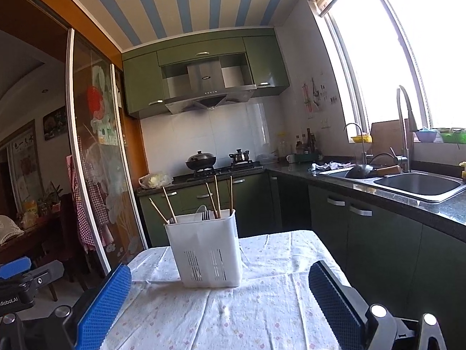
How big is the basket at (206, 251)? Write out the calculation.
Physical span ≈ 16.4 cm
Edge pixels: (198, 213), (209, 287)
Apparent span = √((209 - 198)² + (287 - 213)²) = 75 px
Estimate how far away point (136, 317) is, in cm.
38.2
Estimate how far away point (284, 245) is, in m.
0.587
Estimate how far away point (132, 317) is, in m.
0.380
